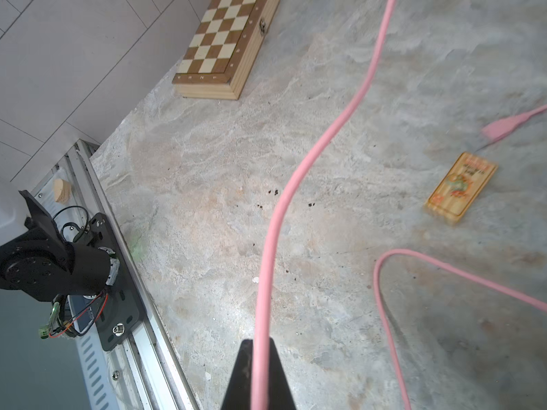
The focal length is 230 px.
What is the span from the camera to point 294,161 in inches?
11.76

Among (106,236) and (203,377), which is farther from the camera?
(106,236)

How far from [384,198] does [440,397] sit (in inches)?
6.43

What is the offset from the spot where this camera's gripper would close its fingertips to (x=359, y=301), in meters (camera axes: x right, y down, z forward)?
(0.090, 0.031, 0.133)

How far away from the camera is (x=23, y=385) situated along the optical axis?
304 mm

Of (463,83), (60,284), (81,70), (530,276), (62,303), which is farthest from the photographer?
(81,70)

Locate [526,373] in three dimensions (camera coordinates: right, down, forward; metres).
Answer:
(0.186, 0.116, 0.177)

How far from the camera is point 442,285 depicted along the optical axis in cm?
21.0

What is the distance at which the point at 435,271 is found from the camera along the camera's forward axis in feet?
0.705

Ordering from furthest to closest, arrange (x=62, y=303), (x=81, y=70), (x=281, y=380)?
(x=81, y=70) → (x=62, y=303) → (x=281, y=380)

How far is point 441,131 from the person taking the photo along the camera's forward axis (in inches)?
10.15

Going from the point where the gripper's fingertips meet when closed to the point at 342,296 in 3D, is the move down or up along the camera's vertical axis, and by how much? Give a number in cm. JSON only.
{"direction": "down", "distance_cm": 2.9}

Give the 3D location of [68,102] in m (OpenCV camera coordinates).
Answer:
(-0.399, -0.186, 0.433)

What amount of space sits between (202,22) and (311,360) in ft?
1.670

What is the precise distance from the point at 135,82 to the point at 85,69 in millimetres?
85

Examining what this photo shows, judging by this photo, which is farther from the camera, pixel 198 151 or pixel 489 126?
pixel 198 151

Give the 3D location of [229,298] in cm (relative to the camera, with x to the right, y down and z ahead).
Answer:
(-5.2, 10.4, 26.2)

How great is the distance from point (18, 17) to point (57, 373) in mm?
501

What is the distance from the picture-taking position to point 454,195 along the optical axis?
0.722 feet

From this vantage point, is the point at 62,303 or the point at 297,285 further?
the point at 62,303

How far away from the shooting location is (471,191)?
0.715 feet

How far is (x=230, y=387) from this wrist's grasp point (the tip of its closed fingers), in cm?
2.7

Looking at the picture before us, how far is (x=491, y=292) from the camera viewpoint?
0.199m

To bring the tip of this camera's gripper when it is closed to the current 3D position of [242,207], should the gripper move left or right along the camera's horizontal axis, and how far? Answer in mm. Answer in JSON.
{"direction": "left", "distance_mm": 35}

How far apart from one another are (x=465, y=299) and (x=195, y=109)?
0.418 meters

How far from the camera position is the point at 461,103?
26.2cm

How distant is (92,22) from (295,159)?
0.429 meters
